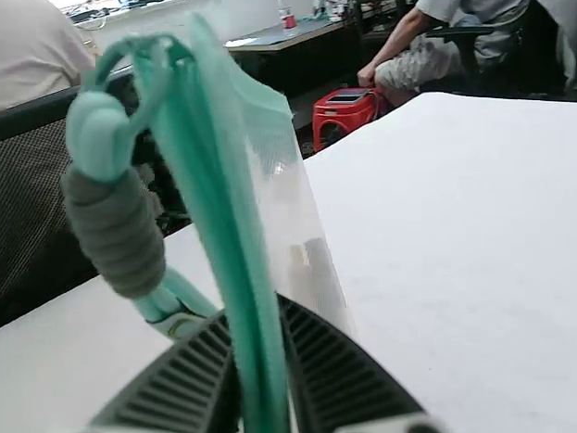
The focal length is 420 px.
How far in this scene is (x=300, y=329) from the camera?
0.369 feet

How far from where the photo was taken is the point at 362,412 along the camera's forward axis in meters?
0.087

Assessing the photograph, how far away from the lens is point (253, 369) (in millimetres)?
102

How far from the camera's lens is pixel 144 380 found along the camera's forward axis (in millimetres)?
90

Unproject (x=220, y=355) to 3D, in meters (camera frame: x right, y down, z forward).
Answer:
(-0.016, 0.033, 0.100)

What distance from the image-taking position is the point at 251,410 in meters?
0.104

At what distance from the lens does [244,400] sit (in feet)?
0.338

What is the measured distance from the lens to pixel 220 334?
0.347 ft

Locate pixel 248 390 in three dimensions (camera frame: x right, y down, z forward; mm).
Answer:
(-10, 43, 103)

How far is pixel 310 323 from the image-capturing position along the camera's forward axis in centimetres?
11.4

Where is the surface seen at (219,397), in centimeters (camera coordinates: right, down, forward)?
(-1.5, 3.9, 8.9)

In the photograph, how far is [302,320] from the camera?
0.116 m
